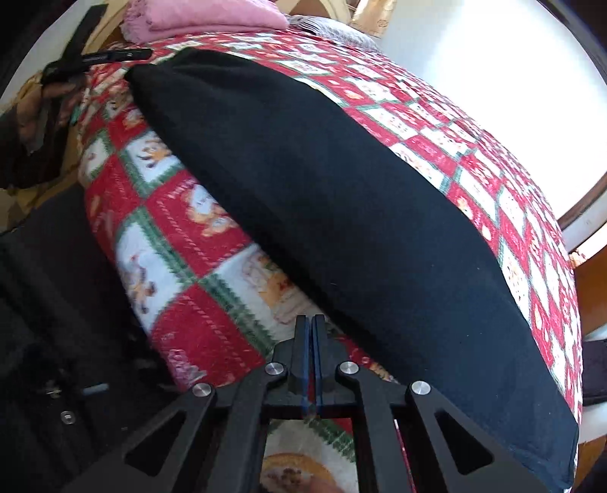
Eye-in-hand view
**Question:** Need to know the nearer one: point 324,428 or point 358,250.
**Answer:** Point 324,428.

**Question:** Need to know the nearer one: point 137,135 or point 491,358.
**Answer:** Point 491,358.

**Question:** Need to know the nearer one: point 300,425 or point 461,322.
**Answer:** Point 300,425.

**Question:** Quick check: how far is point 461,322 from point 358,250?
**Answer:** 9.1 cm.

